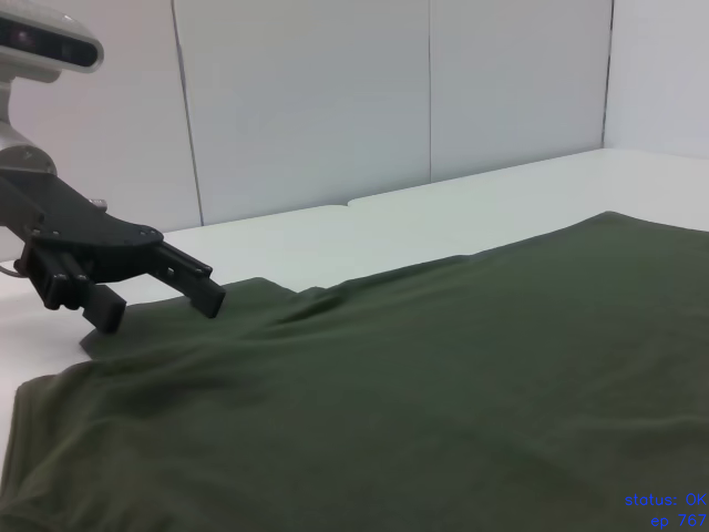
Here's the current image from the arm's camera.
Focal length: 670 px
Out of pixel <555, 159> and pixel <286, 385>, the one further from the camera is pixel <555, 159>.
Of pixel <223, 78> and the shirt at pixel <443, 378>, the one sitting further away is pixel <223, 78>.
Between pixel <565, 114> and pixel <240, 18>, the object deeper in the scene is pixel <565, 114>.
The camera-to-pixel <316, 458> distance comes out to 37.9 centimetres.
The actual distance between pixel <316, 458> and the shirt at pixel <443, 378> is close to 12.1 centimetres.
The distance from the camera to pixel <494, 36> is 108.9 centimetres.
